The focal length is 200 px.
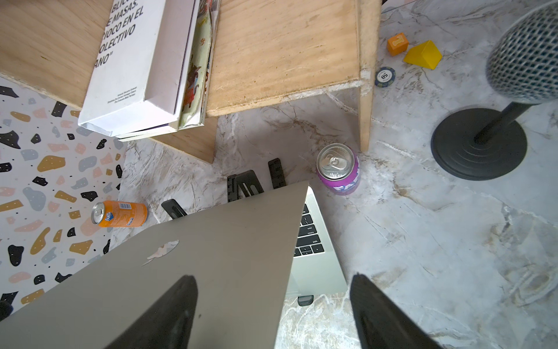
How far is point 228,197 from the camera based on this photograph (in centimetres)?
48.1

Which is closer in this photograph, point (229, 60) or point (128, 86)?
point (128, 86)

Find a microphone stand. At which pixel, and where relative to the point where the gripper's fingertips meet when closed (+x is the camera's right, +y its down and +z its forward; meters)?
[478, 144], offset (0.314, -0.091, 0.206)

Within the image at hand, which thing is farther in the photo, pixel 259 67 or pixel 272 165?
pixel 272 165

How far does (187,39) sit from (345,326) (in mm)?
492

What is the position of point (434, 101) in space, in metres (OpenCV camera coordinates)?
(0.293, -0.123, 0.359)

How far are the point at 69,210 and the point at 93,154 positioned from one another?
0.602ft

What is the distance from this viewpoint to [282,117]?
474 millimetres

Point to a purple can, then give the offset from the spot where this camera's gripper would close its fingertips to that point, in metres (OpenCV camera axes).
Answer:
[338,169], offset (0.091, -0.056, 0.190)

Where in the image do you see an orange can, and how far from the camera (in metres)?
(119, 214), 0.517 metres

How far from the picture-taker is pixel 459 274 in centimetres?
29.5

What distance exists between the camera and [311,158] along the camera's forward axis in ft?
1.394

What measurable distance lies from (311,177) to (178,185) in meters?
0.392

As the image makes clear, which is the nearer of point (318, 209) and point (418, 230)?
point (318, 209)

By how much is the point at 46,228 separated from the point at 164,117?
630 millimetres

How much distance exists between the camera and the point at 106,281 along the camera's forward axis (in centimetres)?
18.9

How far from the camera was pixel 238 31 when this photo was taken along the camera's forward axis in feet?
0.934

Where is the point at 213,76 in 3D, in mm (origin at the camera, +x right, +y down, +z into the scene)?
(-91, -132, 287)

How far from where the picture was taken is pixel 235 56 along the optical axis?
0.277 metres

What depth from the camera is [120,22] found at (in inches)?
11.49
